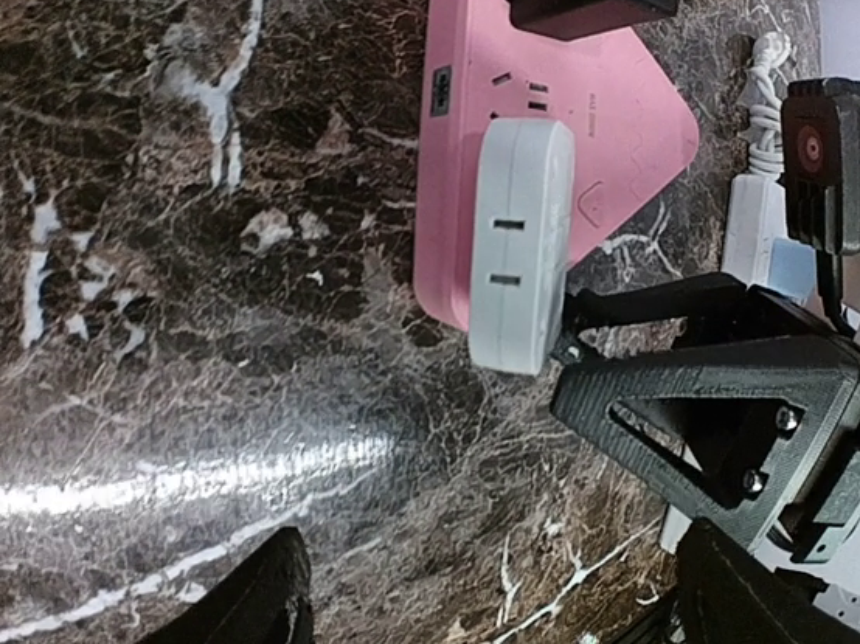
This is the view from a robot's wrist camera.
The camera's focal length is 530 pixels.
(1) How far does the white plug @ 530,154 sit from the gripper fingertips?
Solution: I'd put it at 90 mm.
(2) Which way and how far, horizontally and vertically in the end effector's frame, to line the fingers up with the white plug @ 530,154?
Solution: Go 8 mm to the right and 62 mm up.
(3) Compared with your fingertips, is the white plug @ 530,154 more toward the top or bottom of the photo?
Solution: The white plug @ 530,154 is nearer the top of the photo than the fingertips.
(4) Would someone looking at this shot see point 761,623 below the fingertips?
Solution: Yes.
